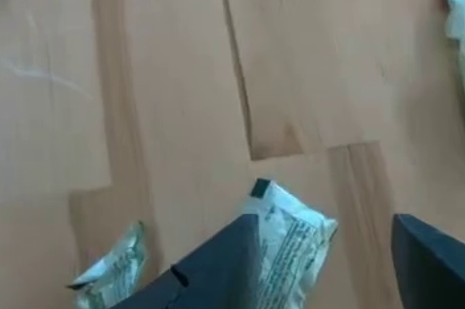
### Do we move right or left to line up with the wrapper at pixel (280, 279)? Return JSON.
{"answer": "left"}

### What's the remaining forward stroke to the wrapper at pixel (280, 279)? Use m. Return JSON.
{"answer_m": 0.007}

